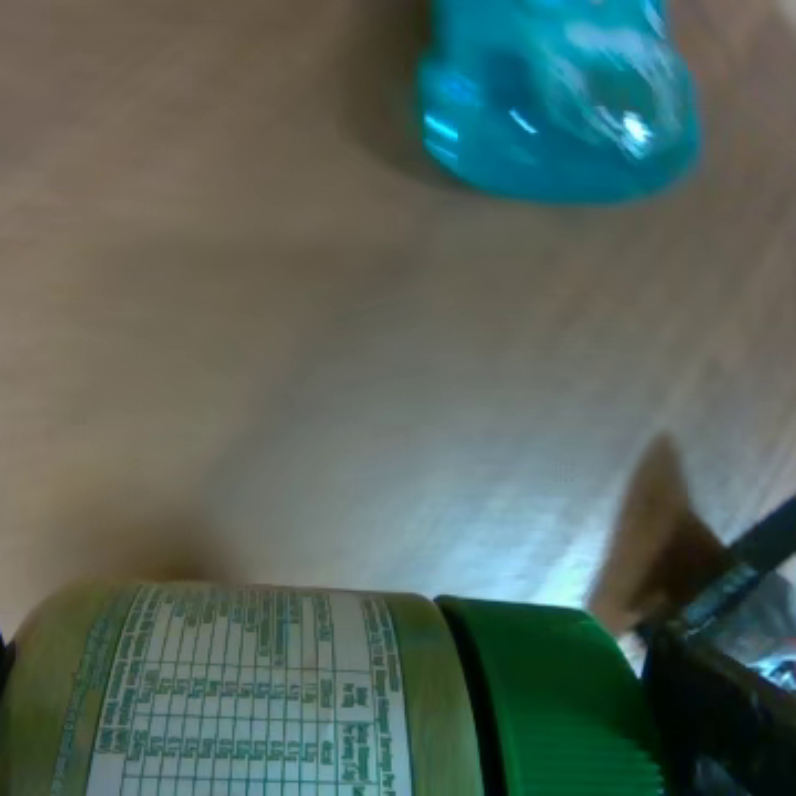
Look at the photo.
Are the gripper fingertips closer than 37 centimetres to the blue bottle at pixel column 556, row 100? yes
